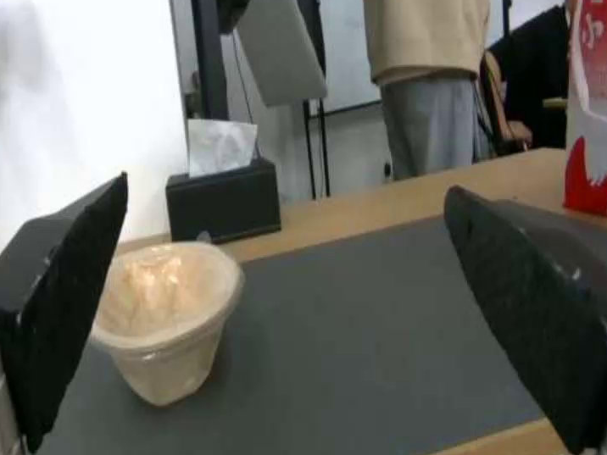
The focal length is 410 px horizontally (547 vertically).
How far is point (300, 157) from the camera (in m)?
3.166
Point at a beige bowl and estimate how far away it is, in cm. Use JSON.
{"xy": [169, 297], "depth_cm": 46.6}
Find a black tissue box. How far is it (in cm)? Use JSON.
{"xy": [229, 206], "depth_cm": 73.7}
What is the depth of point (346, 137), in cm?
310.8
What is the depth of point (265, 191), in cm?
74.4
